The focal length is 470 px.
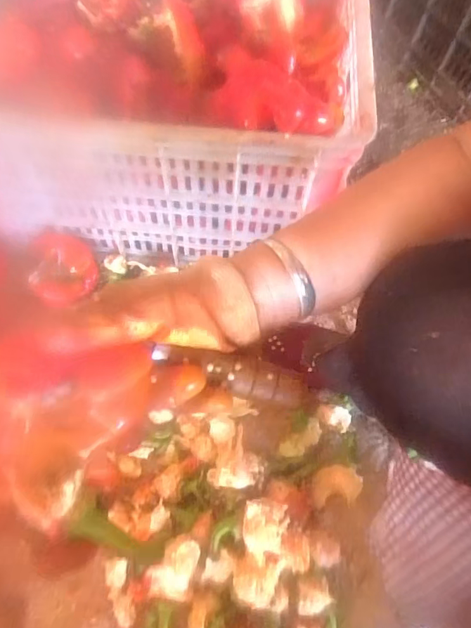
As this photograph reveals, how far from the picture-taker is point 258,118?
0.449 metres

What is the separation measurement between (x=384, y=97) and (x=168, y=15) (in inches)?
21.90

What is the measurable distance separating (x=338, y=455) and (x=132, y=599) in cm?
28.1

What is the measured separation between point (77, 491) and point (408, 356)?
183mm

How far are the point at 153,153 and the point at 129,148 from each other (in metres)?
0.026

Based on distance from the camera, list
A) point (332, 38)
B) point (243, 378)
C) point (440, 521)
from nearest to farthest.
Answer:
point (243, 378) → point (440, 521) → point (332, 38)

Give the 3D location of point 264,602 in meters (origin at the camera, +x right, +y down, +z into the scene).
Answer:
(0.029, 0.294, 0.510)

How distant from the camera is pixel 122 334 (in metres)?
0.243

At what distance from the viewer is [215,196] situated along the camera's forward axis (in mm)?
550

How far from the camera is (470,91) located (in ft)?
2.636

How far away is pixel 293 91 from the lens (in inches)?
18.68

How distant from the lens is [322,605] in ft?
1.721

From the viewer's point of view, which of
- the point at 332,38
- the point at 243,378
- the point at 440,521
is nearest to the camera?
the point at 243,378

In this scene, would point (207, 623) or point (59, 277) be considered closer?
point (207, 623)

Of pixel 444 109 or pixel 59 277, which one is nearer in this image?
pixel 59 277

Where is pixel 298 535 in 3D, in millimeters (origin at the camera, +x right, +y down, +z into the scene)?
(66, 230, 518)

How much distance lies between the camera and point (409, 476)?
13.19 inches

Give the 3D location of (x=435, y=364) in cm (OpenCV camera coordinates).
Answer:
(9.7, 2.4, 23.6)

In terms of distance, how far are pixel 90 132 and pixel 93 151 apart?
0.033m

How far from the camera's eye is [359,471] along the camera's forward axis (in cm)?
58.7

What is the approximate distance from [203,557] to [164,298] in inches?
14.44

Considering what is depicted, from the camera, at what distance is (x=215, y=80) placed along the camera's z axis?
500mm

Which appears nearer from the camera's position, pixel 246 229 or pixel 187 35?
pixel 187 35
